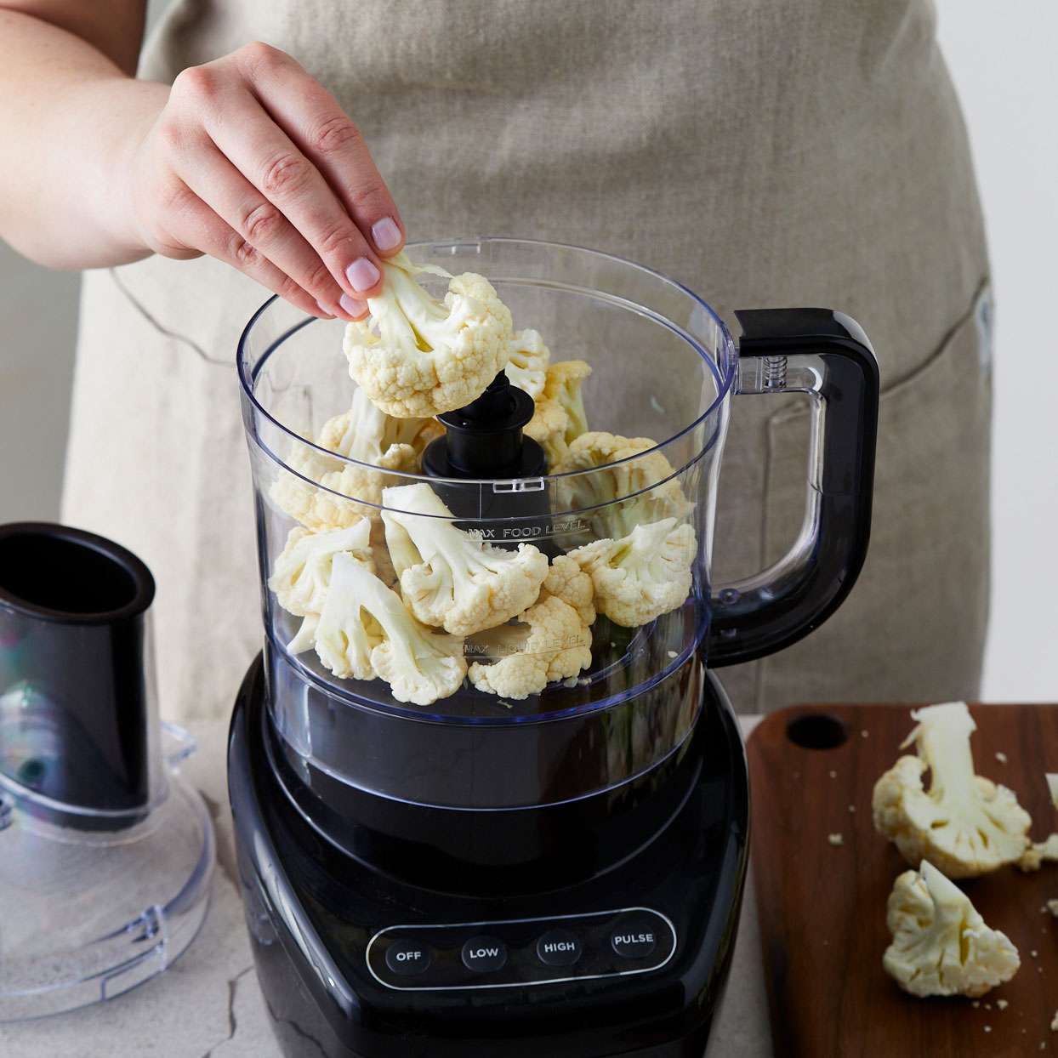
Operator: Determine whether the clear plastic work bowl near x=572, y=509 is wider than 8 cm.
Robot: Yes
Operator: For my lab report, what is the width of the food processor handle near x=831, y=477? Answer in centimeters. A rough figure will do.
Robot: 6 cm
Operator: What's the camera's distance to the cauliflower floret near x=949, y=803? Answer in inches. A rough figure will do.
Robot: 34 in
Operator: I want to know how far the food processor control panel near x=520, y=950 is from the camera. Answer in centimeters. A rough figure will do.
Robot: 73 cm
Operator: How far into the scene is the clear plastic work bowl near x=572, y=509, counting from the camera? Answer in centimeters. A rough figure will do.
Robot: 72 cm
